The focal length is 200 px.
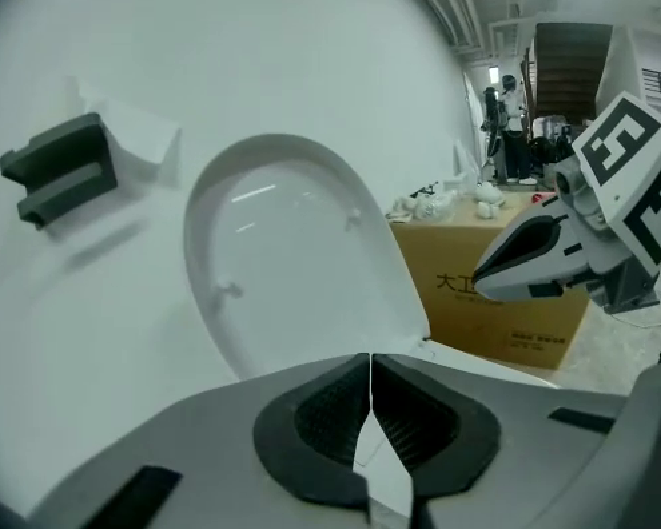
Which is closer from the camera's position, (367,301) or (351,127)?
(367,301)

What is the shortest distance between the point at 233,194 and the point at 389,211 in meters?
0.705

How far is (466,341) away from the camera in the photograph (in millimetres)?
768

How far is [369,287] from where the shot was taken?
1.360ft

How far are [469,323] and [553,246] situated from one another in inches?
31.96

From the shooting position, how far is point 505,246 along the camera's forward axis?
5.82 inches

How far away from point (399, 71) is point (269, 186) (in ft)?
3.739

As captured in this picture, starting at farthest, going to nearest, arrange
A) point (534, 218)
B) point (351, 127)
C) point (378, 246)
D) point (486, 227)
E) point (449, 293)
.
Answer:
point (449, 293) > point (351, 127) > point (486, 227) > point (378, 246) > point (534, 218)

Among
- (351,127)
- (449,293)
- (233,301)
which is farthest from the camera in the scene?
(449,293)

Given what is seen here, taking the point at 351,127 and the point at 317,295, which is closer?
the point at 317,295

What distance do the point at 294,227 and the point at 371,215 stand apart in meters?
0.160

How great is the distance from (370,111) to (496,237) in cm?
67.0

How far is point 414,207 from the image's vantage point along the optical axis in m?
0.803

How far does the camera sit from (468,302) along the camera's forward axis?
2.227 ft

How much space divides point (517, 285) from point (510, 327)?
0.787m

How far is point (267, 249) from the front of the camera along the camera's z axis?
0.297 meters

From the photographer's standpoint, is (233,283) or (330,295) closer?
(233,283)

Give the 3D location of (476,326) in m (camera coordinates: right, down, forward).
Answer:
(0.603, 0.274, 0.700)

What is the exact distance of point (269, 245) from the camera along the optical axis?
298 mm

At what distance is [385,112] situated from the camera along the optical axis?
0.742 meters

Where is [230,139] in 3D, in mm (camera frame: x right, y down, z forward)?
(-223, -261, 381)

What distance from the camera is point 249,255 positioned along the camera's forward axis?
10.97 inches

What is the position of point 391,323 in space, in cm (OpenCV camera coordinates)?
(14.2, 14.3, 45.5)
